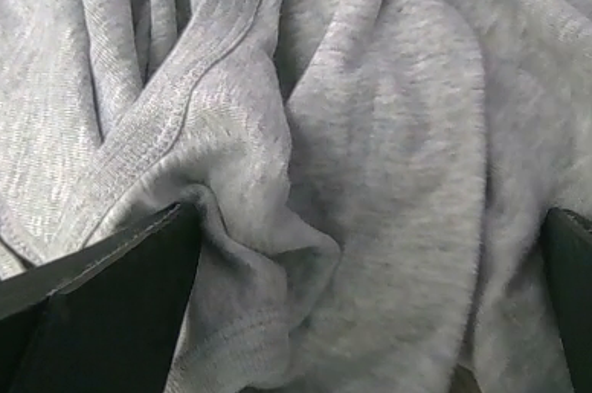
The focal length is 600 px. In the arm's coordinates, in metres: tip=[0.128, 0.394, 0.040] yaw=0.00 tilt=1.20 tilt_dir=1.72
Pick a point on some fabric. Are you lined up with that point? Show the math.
Fabric: pixel (452, 14)
Spot straight below the gripper: (366, 226)
Offset right in the image ≈ 0.025 m
Offset up in the image ≈ 0.050 m
Image right, in the arm's axes = (cos(yaw), sin(yaw)) = (cos(0.00), sin(0.00)) = (1.000, 0.000)
Image up, in the arm's axes = (-sin(yaw), cos(yaw)) = (0.000, 1.000)
Move = offset right × image right + offset up × image up = 0.025 × (1.000, 0.000) + 0.050 × (0.000, 1.000) = (0.025, 0.050) m
Target = tip + move = (0.128, 0.394) + (0.025, 0.050) = (0.153, 0.444) m
Length of the move = √(0.025² + 0.050²) = 0.056 m
Lined up (within 0.02 m)? 0.056 ≥ 0.02, so no
